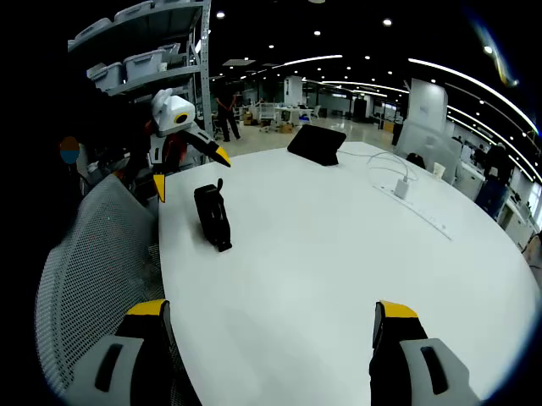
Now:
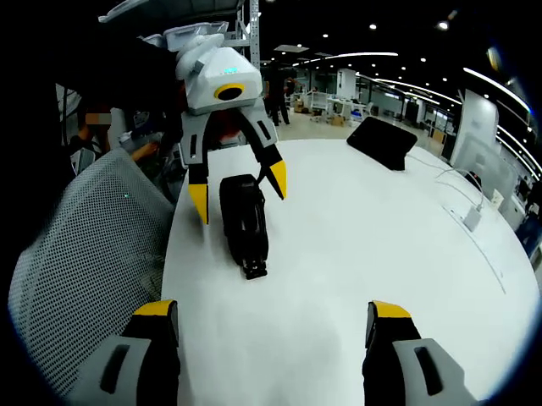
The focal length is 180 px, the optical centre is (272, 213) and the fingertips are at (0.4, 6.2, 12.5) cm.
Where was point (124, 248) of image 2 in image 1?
[127, 248]
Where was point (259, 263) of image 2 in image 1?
[226, 240]
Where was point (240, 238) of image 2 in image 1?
[211, 223]
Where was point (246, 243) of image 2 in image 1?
[215, 227]
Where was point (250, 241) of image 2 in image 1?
[217, 225]
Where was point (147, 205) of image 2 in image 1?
[137, 217]
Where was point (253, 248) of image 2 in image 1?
[220, 229]
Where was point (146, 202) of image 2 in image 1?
[135, 215]
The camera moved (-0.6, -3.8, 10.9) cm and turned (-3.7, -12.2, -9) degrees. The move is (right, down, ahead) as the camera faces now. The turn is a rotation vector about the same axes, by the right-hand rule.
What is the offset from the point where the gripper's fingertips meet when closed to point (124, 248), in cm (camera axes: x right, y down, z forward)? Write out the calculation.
Same point in image 1: (127, 248)
Lens distortion: too large to triangulate
Estimated depth ≈ 17.0 cm
Right of the camera ≈ -19.1 cm
Down from the camera ≈ 4.4 cm
From the fingertips = (right, down, depth) - fingertips = (-19.1, 4.4, 17.0) - (0.4, 6.2, 12.5) = (-19.5, -1.8, 4.5) cm
Is that point where the fingertips would close? no
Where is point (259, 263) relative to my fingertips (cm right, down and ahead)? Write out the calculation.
Same point in image 1: (226, 240)
Lens distortion: small
Corrected for the turn = (226, 240) rotated by (3.7, 12.2, 9) degrees = (263, 223)
Shift in y = 223 - 263 = -40 px
Pixels from centre = 223 - 213 = 10 px
Depth = (focal length × move down - pixels from centre × move ahead) / shift = (180 × (-3.8) - 10 × 10.9) / (-40) = (-684 - 109) / (-40) = -793 / (-40) = 19.8 cm
Right of the camera ≈ -1.5 cm
Down from the camera ≈ 5.7 cm
From the fingertips = (right, down, depth) - fingertips = (-1.5, 5.7, 19.8) - (0.4, 6.2, 12.5) = (-1.9, -0.5, 7.3) cm
Is that point where the fingertips would close? no
